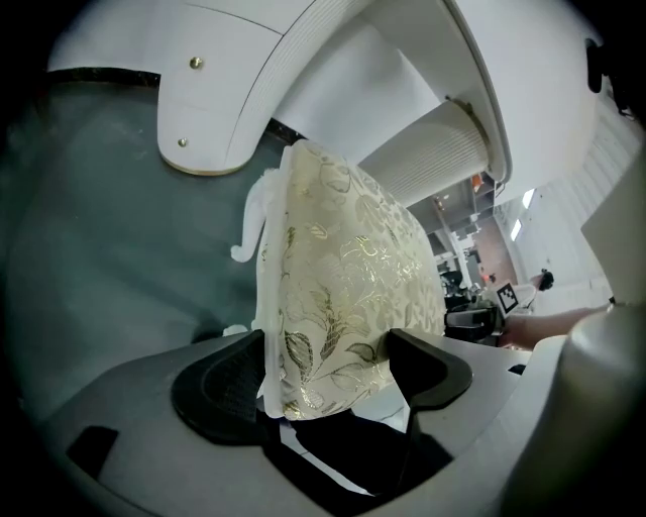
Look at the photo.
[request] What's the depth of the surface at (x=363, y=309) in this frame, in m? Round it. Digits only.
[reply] 0.09
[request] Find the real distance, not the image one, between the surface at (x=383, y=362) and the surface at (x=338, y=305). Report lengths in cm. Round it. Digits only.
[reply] 5
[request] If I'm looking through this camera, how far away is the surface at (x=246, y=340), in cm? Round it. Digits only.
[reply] 6
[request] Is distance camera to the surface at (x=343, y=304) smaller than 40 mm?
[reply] no
